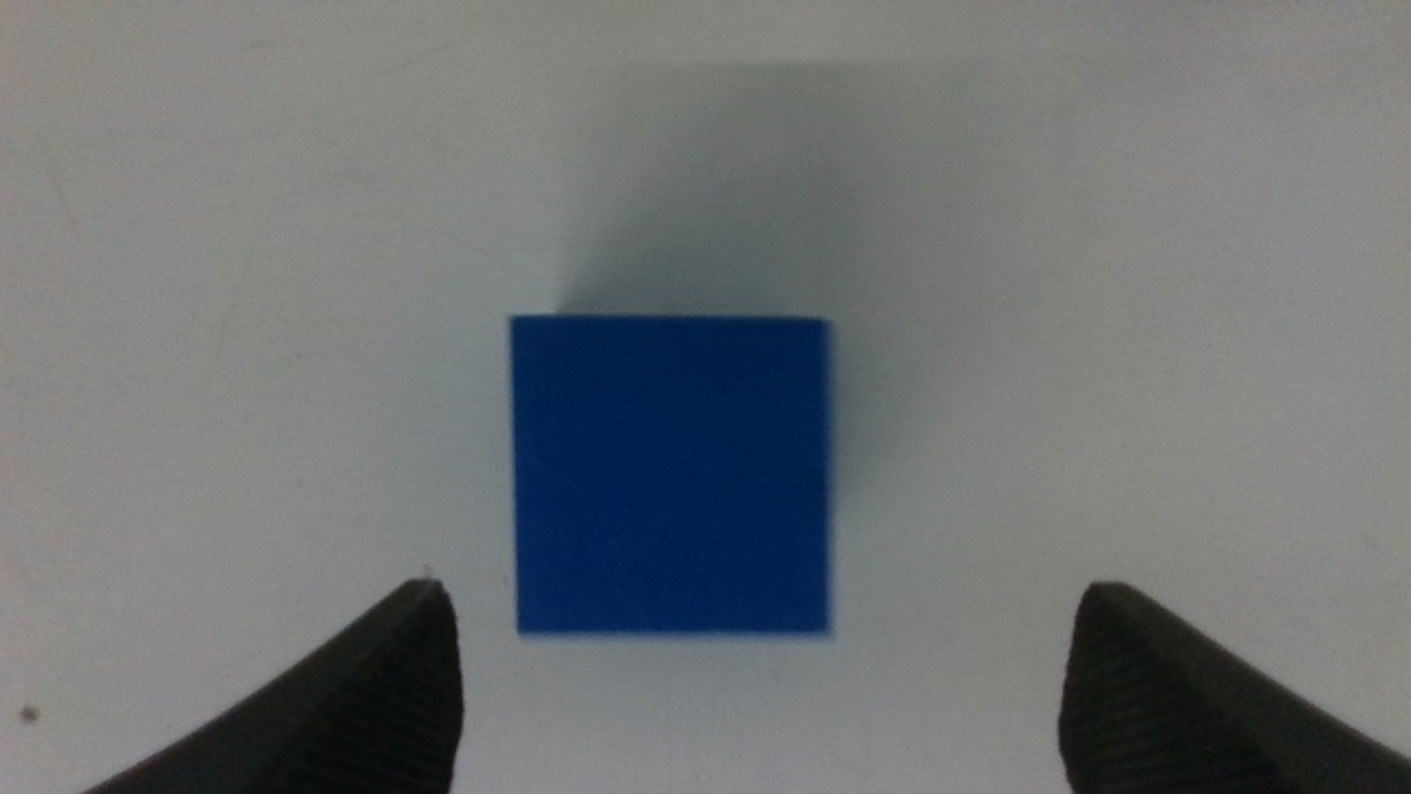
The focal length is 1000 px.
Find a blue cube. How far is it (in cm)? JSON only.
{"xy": [669, 404], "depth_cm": 15.1}
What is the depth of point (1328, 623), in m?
0.214
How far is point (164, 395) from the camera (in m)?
0.208
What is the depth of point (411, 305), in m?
0.206
